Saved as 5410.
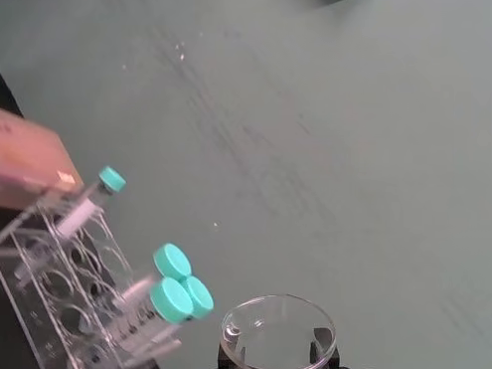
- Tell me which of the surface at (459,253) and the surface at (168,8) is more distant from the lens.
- The surface at (168,8) sits farther back.
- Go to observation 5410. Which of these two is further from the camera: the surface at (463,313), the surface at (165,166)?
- Looks like the surface at (165,166).
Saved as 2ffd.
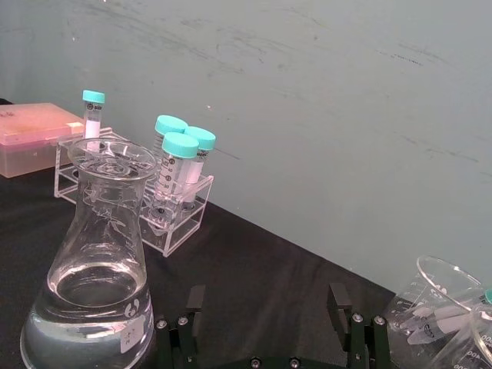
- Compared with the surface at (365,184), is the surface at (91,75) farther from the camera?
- Yes.
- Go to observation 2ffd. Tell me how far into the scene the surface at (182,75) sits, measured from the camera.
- It's 700 mm away.
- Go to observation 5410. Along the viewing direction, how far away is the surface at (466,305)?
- 571 mm, roughly.
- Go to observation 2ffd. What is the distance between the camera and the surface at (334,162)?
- The surface at (334,162) sits about 650 mm away.
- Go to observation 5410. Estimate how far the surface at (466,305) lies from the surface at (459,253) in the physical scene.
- approx 79 mm
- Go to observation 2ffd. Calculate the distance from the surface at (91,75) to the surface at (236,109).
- Estimated: 410 mm.
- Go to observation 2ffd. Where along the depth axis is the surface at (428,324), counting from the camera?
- Maybe 270 mm.
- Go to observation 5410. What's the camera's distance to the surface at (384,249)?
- The depth is 621 mm.
